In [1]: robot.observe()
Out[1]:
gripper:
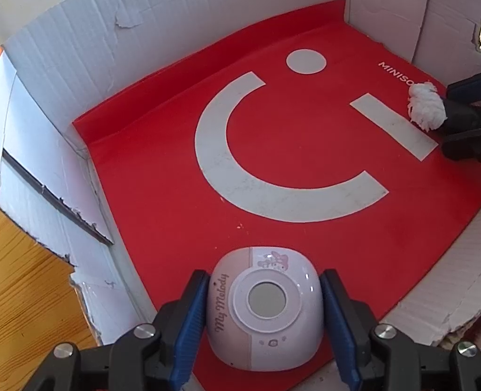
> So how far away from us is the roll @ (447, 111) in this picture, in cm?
approx. 14.4 cm
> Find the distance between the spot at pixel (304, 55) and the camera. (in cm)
approx. 20.9 cm
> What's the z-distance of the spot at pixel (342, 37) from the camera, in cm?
approx. 21.8 cm
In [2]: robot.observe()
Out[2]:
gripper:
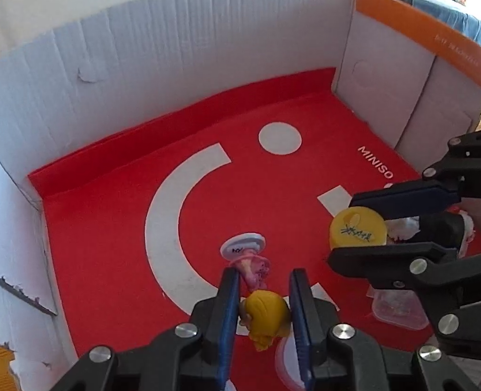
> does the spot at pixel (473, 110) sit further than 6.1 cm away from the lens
yes
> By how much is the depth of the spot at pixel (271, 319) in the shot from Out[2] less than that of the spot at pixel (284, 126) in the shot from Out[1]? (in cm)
7.4 cm
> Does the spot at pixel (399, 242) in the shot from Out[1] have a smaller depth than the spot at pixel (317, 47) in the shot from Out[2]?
yes
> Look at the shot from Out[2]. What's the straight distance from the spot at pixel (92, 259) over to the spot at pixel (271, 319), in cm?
approx. 11.6 cm
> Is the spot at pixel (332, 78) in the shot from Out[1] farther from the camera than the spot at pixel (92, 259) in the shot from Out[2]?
yes
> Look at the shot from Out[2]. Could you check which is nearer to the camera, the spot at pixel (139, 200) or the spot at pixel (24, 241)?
the spot at pixel (24, 241)
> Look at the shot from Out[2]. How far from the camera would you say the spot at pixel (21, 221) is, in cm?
approx. 14.0 cm
